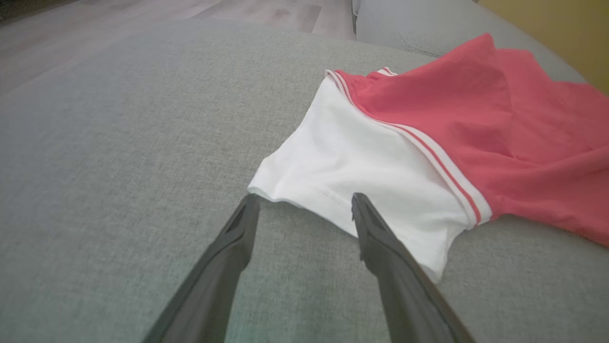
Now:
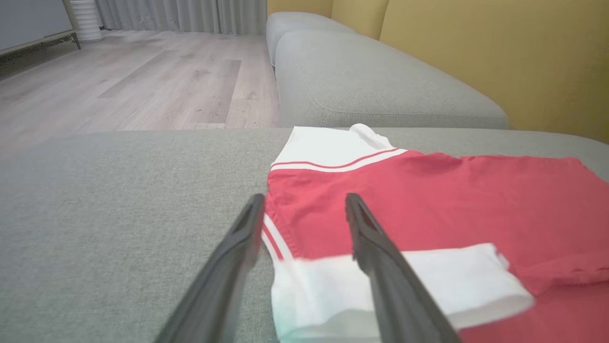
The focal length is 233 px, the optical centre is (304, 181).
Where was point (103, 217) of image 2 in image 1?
[258, 55]
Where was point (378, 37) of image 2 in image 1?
[476, 1]
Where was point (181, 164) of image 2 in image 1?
[304, 42]
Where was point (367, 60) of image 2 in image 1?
[462, 14]
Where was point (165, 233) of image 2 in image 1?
[303, 70]
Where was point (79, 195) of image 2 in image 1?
[237, 43]
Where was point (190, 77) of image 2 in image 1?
[272, 14]
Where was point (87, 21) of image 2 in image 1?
out of view
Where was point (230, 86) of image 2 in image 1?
[308, 30]
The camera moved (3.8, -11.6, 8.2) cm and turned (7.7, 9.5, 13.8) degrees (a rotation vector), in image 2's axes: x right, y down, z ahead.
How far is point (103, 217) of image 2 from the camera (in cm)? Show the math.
Same point in image 1: (258, 55)
Lens distortion: too large to triangulate
Depth by eye: about 18.2 cm
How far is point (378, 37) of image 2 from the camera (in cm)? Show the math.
Same point in image 1: (476, 1)
Lens distortion: too large to triangulate
Depth by eye: about 139.1 cm
